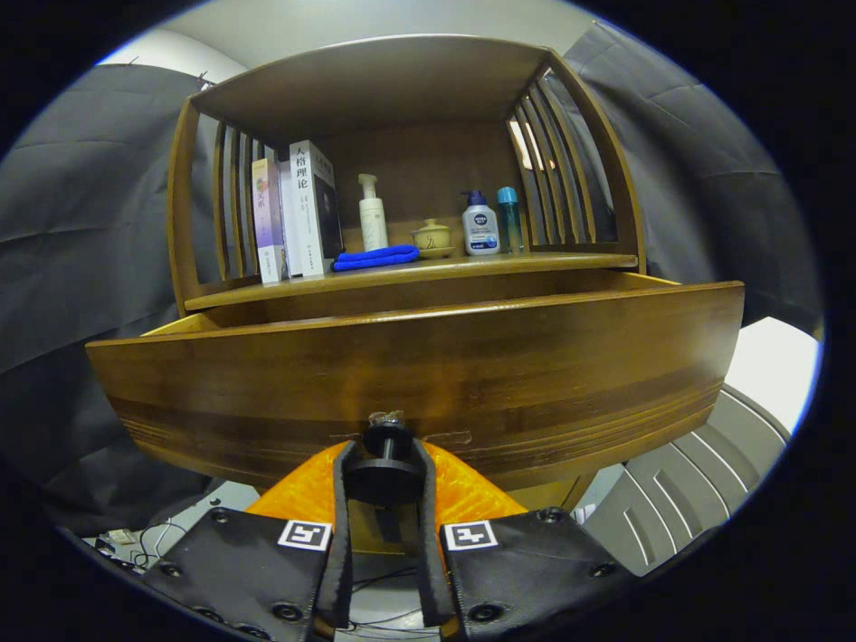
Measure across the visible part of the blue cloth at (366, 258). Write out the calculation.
Real size ≈ 13.7 cm
Edges: (334, 262), (418, 252)
Size in pixels = √((418 − 334)² + (262 − 252)²) = 85 px
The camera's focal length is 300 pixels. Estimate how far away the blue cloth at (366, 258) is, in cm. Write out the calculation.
Depth = focal length × real size / size in pixels = 300 × 13.7 / 85 = 48.4 cm
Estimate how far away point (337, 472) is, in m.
0.104
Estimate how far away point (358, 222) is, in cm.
60.3
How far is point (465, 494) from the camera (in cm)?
8.7
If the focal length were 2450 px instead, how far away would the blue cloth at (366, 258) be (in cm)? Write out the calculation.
Depth = focal length × real size / size in pixels = 2450 × 13.7 / 85 = 394.9 cm
